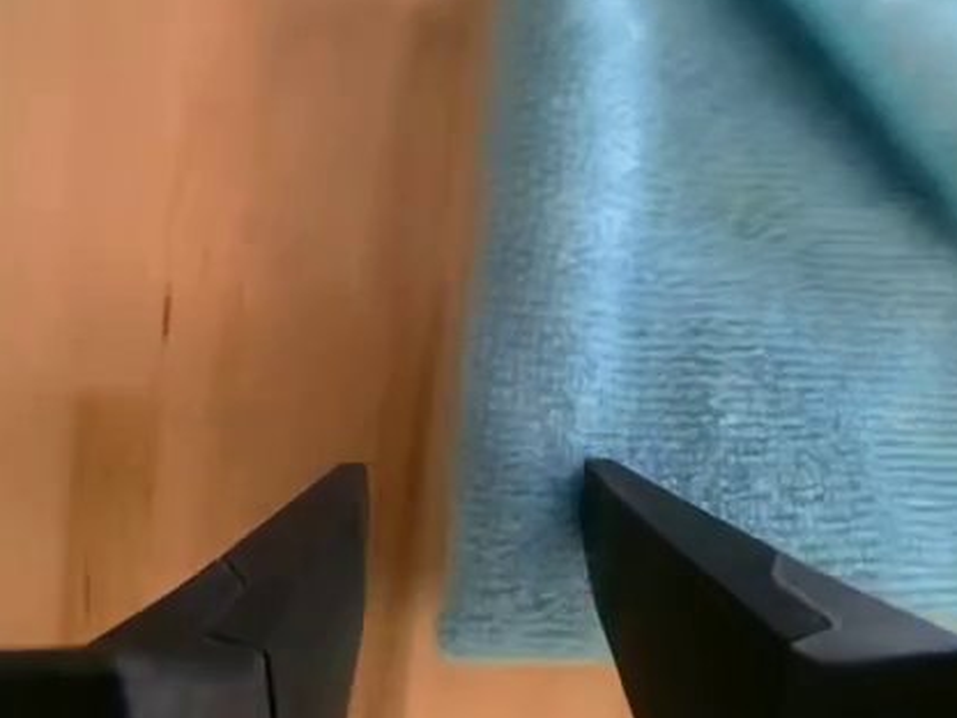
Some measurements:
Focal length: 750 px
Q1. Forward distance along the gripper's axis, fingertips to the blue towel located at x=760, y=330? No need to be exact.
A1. Approximately 0.02 meters.

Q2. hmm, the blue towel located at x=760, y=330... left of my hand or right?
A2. Right.

